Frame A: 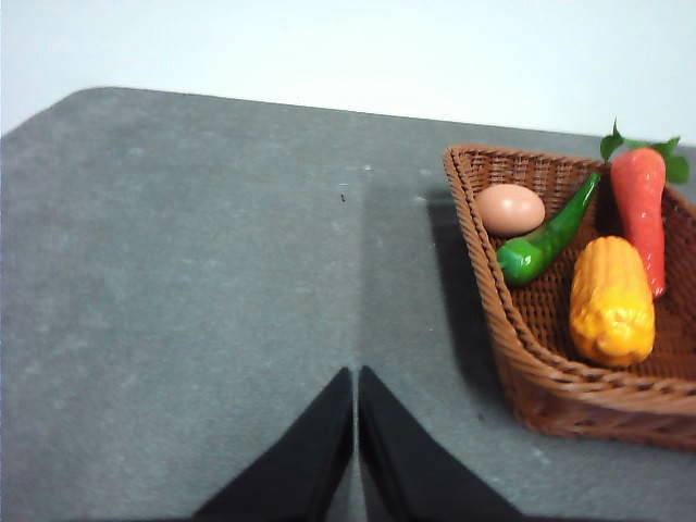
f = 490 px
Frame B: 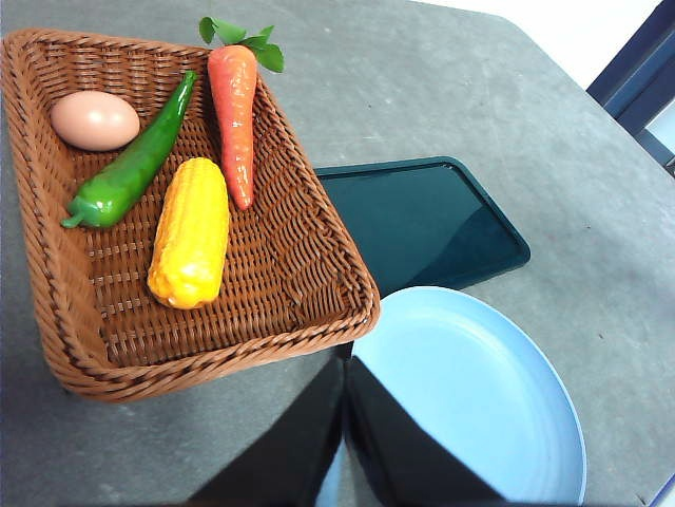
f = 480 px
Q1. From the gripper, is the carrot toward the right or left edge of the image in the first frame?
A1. right

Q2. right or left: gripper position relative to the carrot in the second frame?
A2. right

